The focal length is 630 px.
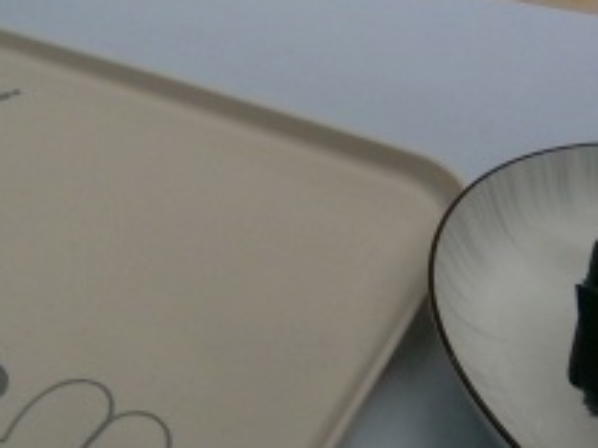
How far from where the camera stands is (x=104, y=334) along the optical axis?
20.8 centimetres

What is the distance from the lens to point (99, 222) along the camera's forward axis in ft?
0.828

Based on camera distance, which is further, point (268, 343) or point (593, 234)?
point (593, 234)

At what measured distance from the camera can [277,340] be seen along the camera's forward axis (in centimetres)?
21.1

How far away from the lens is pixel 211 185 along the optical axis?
27.5cm

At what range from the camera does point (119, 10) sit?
1.419 ft

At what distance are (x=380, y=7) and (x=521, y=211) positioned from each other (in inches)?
9.77

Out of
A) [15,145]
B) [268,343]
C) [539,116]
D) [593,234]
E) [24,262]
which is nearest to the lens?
[268,343]

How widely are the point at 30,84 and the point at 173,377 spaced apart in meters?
0.223

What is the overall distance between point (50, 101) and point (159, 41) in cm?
9.8

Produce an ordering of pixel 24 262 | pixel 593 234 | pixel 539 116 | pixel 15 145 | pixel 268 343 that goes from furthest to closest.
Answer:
pixel 539 116 → pixel 15 145 → pixel 593 234 → pixel 24 262 → pixel 268 343

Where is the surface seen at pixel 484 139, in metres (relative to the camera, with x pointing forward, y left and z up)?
(0.318, -0.088, 0.041)

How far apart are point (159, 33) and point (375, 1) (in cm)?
15.5

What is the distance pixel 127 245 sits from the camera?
0.242 metres

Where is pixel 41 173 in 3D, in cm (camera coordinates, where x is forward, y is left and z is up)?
(27.6, 11.9, 2.3)

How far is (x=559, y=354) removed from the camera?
211 millimetres

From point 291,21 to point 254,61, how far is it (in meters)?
0.066

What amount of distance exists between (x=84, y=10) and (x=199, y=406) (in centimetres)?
34.3

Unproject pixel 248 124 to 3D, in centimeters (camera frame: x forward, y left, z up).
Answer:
(31.0, 2.6, 4.9)

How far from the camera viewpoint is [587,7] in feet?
1.629

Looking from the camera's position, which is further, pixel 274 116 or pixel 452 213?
pixel 274 116

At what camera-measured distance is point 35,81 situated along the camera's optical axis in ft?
1.121
